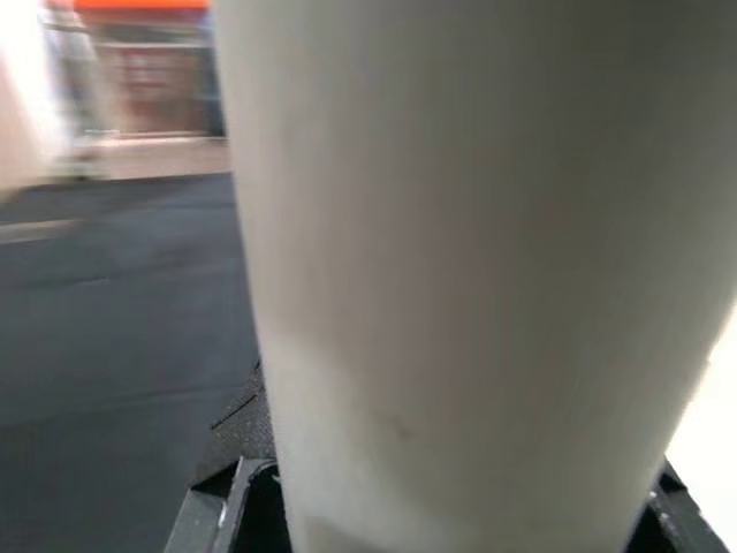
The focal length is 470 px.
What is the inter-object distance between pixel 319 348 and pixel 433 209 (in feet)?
0.061

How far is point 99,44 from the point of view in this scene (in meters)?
0.946

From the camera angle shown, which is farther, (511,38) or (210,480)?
(210,480)

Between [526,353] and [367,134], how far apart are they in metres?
0.023

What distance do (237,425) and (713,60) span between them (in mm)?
64

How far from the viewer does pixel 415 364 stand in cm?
4.3

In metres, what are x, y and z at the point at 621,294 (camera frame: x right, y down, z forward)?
(0.021, 0.002, 0.039)

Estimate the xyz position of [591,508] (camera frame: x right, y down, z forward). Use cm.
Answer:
(2.4, 2.6, 5.0)

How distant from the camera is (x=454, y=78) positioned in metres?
0.034

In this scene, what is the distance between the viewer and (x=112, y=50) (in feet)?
3.120

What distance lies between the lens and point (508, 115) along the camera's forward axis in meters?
0.034

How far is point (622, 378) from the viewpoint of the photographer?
0.139ft

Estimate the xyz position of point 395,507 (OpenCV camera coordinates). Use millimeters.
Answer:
(3, 26, 51)

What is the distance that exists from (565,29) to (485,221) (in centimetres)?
1.4

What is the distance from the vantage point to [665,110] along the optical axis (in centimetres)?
3.4

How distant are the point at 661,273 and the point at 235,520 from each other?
2.01 inches

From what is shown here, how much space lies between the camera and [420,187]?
1.47 inches

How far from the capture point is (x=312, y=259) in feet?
0.141

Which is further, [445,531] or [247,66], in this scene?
[445,531]

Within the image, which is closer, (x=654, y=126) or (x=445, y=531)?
(x=654, y=126)
